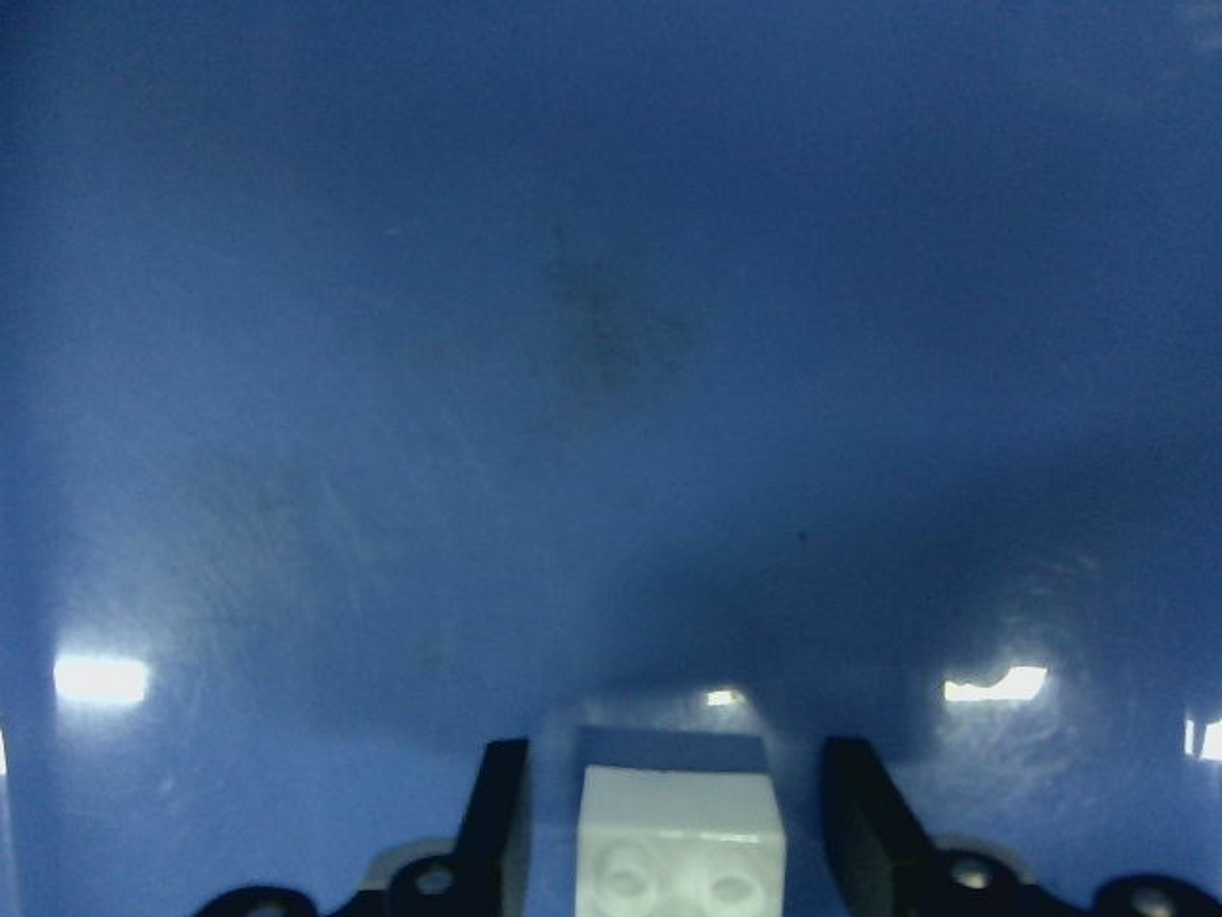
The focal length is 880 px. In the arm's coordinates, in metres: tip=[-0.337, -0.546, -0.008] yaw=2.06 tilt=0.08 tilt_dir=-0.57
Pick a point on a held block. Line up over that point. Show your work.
Held block: pixel (682, 835)
Where the gripper would land: (684, 778)
Error right in the picture ≈ 0.000 m
Error up in the picture ≈ 0.004 m
Picture right, in the arm's axes = (cos(yaw), sin(yaw)) = (cos(2.06), sin(2.06)) = (-0.470, 0.883)
Picture up, in the arm's axes = (-sin(yaw), cos(yaw)) = (-0.883, -0.470)
Move = error right × picture right + error up × picture up = 0.000 × (-0.470, 0.883) + 0.004 × (-0.883, -0.470) = (-0.004, -0.002) m
Goal = tip + move = (-0.337, -0.546) + (-0.004, -0.002) = (-0.341, -0.548) m
Distance to move = √((-0.004)² + (-0.002)²) = 0.004 m
Lined up to begin with (within 0.02 m)? 0.004 < 0.02, so yes
